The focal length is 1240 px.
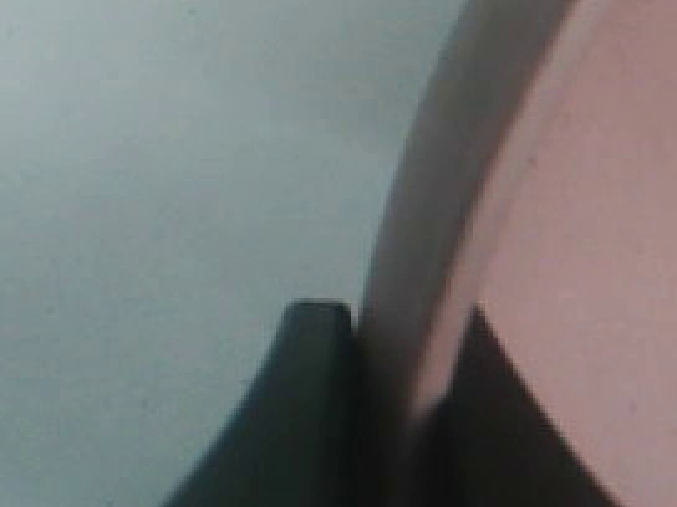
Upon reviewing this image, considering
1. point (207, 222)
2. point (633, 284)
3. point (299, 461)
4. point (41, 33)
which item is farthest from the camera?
point (207, 222)

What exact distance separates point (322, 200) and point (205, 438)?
64 mm

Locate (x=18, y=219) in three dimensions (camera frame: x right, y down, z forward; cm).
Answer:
(-6.6, -0.7, 26.3)

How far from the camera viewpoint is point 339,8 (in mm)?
281

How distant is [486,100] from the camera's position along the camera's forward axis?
89 millimetres

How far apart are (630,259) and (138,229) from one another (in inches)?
6.72

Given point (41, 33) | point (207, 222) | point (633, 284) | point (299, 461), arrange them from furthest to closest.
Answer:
point (207, 222)
point (41, 33)
point (633, 284)
point (299, 461)

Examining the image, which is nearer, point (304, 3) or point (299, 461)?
point (299, 461)

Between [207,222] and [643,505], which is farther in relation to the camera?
[207,222]

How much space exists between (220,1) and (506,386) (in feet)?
0.591

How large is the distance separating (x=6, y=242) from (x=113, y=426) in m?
0.055

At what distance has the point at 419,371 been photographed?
10.2 centimetres

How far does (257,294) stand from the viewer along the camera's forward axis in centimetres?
30.2

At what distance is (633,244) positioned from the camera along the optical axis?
0.123 metres

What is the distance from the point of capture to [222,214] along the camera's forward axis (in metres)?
0.288

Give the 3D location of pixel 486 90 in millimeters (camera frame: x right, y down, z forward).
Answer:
(11, -12, 90)

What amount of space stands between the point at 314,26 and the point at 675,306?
16.6cm

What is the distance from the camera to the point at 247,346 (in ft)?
1.004

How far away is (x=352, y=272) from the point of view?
314mm

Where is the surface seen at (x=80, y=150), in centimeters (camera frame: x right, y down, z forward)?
(-5.4, -2.2, 26.3)

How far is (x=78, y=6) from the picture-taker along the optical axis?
0.820 ft

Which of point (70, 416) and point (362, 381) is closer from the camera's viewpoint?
point (362, 381)

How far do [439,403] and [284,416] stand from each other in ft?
0.041
